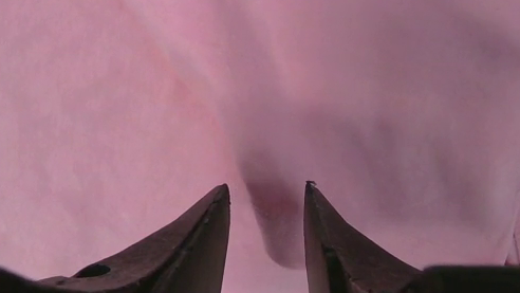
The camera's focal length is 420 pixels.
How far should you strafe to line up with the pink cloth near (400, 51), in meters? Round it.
right by 0.05 m
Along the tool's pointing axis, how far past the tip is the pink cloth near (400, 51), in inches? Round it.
2 in
